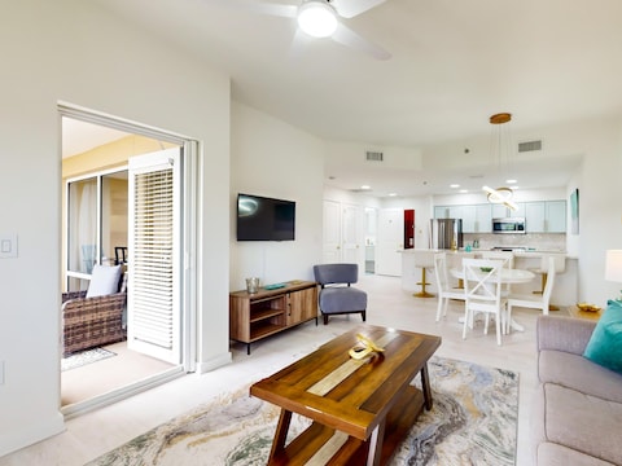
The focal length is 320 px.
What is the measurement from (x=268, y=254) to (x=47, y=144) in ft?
7.91

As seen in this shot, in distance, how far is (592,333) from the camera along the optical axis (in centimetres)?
191

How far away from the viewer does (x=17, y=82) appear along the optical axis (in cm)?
208

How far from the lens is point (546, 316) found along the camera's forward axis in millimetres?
2203

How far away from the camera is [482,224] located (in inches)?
307

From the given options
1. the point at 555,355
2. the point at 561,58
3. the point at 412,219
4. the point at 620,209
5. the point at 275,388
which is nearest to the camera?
the point at 275,388

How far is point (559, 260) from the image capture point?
469 centimetres

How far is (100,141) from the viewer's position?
4511mm

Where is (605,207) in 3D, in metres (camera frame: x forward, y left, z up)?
(3.68, -3.78, 0.32)

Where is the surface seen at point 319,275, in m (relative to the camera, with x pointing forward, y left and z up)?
(4.69, -0.16, -0.61)

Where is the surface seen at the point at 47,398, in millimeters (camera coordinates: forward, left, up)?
(2189, 1564, -999)

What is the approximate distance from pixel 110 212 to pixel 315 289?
3.07 m

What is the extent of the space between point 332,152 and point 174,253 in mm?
2946

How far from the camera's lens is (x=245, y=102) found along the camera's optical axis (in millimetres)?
3786

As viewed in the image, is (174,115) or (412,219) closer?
(174,115)

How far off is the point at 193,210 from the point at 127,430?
1652mm

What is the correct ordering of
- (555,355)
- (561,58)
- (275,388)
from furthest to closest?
(561,58)
(555,355)
(275,388)

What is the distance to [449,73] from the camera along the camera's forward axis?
283 cm

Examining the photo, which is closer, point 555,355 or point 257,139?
point 555,355

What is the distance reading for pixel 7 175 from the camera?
2052mm

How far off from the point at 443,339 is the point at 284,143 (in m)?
3.17

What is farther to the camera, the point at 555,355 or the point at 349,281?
the point at 349,281

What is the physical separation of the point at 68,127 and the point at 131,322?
225 cm
